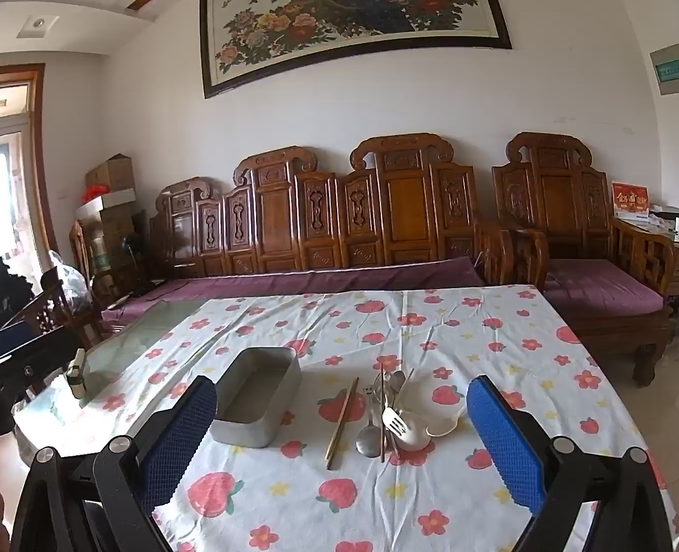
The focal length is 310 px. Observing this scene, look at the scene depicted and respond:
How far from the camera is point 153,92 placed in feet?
5.48

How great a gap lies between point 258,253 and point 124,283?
0.97 metres

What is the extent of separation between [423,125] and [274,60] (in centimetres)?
91.9

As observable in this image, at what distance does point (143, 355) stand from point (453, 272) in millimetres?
1186

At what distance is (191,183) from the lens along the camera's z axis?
177.5cm

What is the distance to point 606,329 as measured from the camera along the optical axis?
75.6 cm

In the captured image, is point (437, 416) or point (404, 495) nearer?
point (404, 495)

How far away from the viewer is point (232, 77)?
1.51 m

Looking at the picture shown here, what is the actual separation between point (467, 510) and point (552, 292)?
89.2cm

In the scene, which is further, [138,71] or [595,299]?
[138,71]

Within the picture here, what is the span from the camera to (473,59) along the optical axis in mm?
1208

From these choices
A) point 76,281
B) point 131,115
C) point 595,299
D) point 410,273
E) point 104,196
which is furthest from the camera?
point 131,115

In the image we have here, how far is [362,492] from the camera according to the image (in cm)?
30.9

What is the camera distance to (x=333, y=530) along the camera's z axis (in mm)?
261

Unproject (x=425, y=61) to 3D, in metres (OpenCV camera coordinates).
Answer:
(0.441, -1.121, 1.281)

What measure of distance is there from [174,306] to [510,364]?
3.606ft

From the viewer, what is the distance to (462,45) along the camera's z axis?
118.1cm

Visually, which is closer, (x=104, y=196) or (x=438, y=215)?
(x=438, y=215)

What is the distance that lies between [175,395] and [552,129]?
1906 millimetres

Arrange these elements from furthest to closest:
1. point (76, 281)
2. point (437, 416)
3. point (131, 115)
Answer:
1. point (131, 115)
2. point (76, 281)
3. point (437, 416)

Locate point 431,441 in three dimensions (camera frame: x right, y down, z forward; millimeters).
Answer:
(127, 228, 370)

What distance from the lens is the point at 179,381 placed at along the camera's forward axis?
58.5cm

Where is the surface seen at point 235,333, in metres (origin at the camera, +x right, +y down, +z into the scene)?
(-0.279, 0.150, 0.782)
